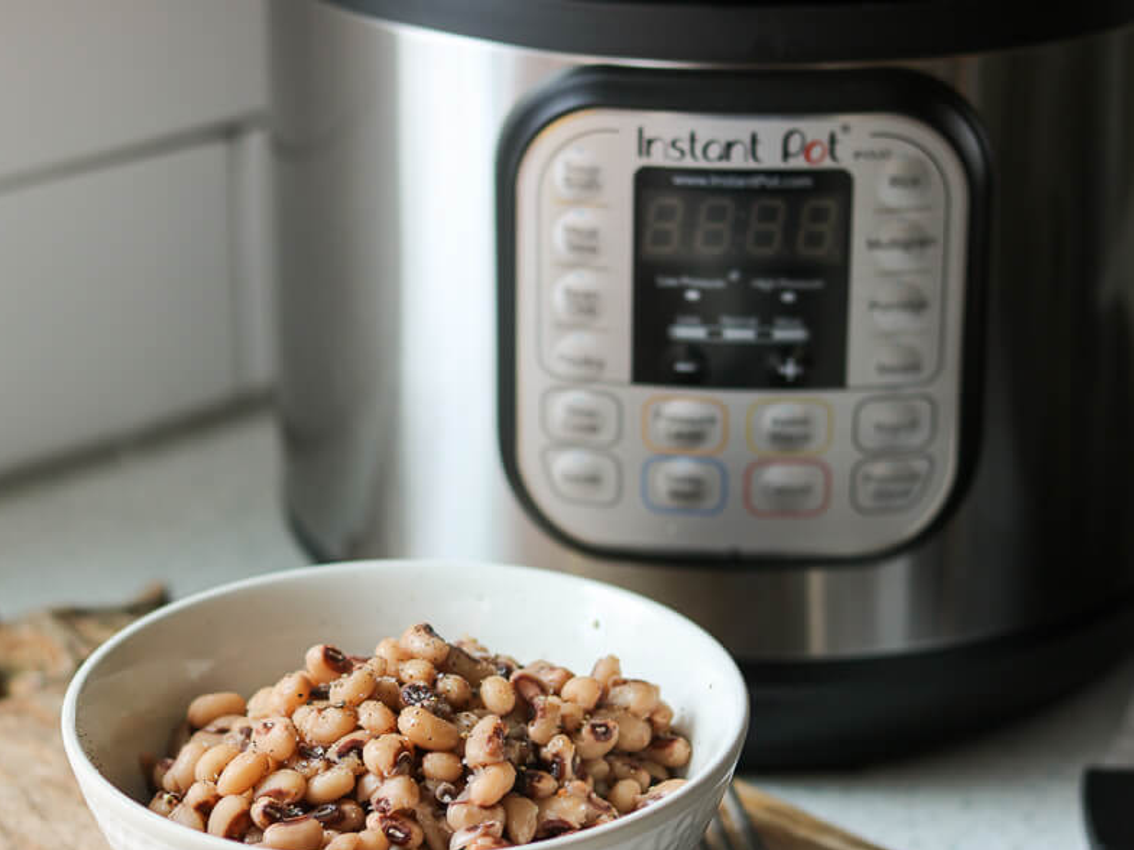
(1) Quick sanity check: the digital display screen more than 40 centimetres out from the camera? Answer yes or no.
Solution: Yes
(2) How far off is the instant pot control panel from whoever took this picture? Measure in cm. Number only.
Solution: 79.8
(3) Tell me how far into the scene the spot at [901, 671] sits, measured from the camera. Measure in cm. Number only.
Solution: 83.2
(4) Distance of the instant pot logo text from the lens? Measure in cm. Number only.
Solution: 77.9
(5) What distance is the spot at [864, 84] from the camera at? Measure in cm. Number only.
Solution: 77.2
